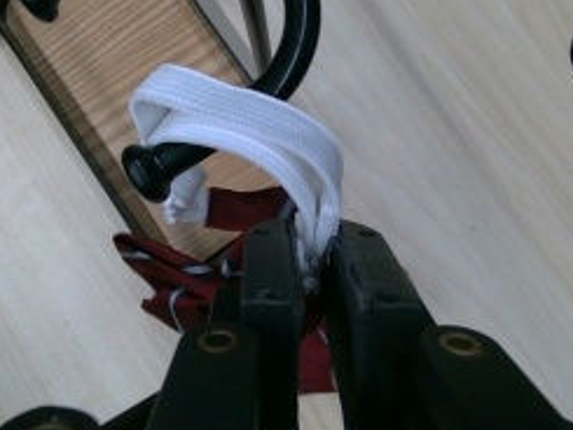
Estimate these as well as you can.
| the spot at (457, 279) camera distance | 294 millimeters |
| the spot at (450, 211) camera distance | 297 millimeters |
| the spot at (553, 237) camera distance | 298 millimeters |
